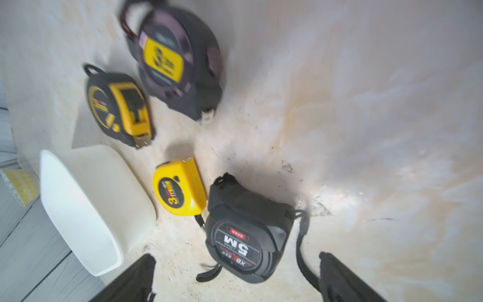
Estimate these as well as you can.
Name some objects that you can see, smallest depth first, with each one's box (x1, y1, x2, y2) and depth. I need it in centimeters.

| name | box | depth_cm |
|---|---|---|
| black tape measure | [120, 0, 222, 121] | 10.6 |
| black tape measure | [197, 173, 319, 290] | 12.4 |
| black tape measure | [83, 64, 153, 148] | 16.4 |
| yellow tape measure | [153, 157, 206, 216] | 17.4 |
| white plastic container | [40, 145, 156, 276] | 19.4 |

